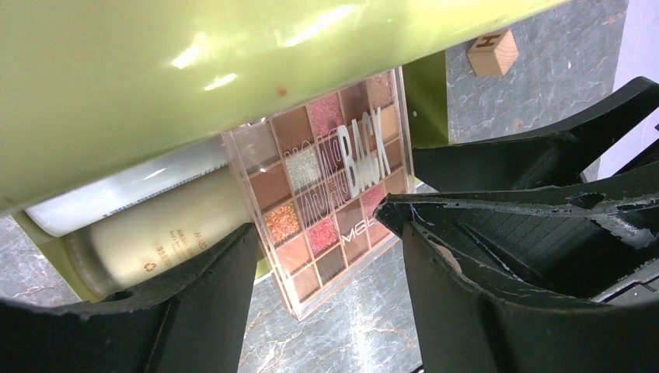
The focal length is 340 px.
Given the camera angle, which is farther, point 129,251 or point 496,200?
point 129,251

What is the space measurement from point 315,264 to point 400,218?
0.170 feet

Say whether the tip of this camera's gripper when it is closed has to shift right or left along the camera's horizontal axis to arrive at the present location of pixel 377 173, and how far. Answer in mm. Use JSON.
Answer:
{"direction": "right", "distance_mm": 25}

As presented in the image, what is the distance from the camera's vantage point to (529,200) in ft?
0.40

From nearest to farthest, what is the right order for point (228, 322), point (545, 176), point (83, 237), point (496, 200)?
point (228, 322) < point (496, 200) < point (83, 237) < point (545, 176)

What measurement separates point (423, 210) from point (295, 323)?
7.56 inches

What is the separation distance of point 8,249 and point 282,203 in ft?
0.50

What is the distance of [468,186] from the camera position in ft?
0.64

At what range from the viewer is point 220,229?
0.576 ft

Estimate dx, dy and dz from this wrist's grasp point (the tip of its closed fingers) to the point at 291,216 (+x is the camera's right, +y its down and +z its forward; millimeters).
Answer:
(-18, -5, 3)

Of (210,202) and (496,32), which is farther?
(496,32)

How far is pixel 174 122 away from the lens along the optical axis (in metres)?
0.07

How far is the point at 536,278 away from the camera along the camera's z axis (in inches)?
5.24

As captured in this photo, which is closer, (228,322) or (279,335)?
(228,322)

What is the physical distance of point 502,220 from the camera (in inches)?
5.11

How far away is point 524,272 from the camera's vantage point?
0.438ft

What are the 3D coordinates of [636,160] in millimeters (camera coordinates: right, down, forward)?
(143, -13, 158)

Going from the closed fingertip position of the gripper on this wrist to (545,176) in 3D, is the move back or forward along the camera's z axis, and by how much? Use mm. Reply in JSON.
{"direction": "forward", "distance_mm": 29}

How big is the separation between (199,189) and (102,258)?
5.2 centimetres

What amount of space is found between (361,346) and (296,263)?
8.62 inches

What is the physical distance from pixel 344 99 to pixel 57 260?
0.14 meters

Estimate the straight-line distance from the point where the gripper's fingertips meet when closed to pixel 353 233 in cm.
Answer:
3.6

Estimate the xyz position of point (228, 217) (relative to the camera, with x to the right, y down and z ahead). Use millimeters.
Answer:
(-56, 16, 176)

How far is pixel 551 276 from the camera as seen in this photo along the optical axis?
0.433 ft

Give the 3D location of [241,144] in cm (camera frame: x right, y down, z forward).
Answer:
(-3.5, -1.6, 12.6)

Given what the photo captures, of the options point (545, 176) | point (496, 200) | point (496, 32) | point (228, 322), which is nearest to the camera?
point (228, 322)

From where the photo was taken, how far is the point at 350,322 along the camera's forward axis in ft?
1.05
